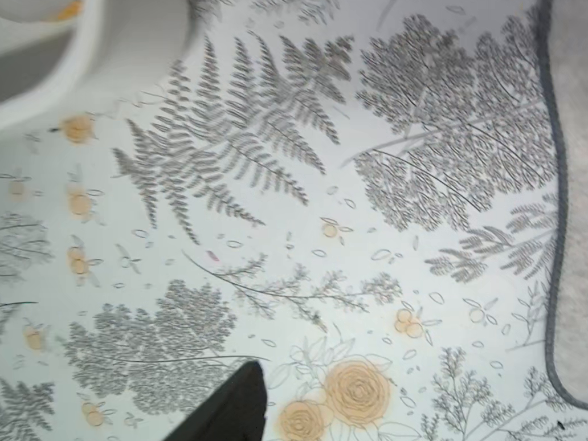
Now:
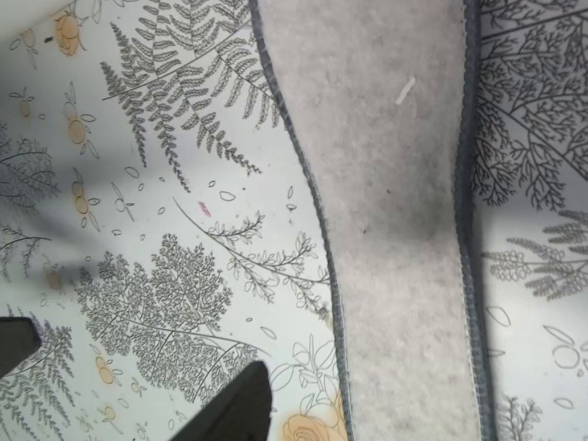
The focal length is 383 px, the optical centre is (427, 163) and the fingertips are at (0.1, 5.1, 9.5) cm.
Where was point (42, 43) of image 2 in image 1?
[46, 132]
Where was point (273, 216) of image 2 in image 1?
[274, 254]
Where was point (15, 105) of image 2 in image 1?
[4, 185]
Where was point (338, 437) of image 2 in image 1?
[327, 410]
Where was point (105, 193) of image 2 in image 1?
[109, 253]
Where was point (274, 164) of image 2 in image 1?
[276, 217]
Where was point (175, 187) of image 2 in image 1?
[184, 242]
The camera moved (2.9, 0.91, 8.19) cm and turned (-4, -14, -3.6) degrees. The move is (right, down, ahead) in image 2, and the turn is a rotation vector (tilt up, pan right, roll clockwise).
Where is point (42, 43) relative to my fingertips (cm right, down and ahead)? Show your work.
Same point in image 1: (46, 132)
Lens distortion: small
With the camera's turn undone = (46, 132) rotated by (4, 14, 3.6) degrees = (199, 95)
Shift in x = 199 − 42 = 157 px
Pixels from centre = 199 − 427 = -228 px
Depth = (focal length × move right − pixels from centre × move ahead) / shift = (383 × 2.9 − (-228) × 8.19) / 157 = (1110.7 − (-1867.32)) / 157 = 2978.02 / 157 = 19.0 cm
Right of the camera ≈ -19.2 cm
Down from the camera ≈ -5.6 cm
From the fingertips = (right, down, depth) − fingertips = (-19.2, -5.6, 19.0) − (0.1, 5.1, 9.5) = (-19.3, -10.7, 9.5) cm
Would the fingertips close on that exact spot? no
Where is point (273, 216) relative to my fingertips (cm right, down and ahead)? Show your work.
Same point in image 1: (274, 254)
Lens distortion: small
With the camera's turn undone = (274, 254) rotated by (4, 14, 3.6) degrees = (372, 215)
Shift in x = 372 − 273 = 99 px
Pixels from centre = 372 − 427 = -55 px
Depth = (focal length × move right − pixels from centre × move ahead) / shift = (383 × 2.9 − (-55) × 8.19) / 99 = (1110.7 − (-450.45)) / 99 = 1561.15 / 99 = 15.8 cm
Right of the camera ≈ -6.4 cm
Down from the camera ≈ 2.0 cm
From the fingertips = (right, down, depth) − fingertips = (-6.4, 2.0, 15.8) − (0.1, 5.1, 9.5) = (-6.5, -3.1, 6.3) cm
Would the fingertips close on that exact spot? no
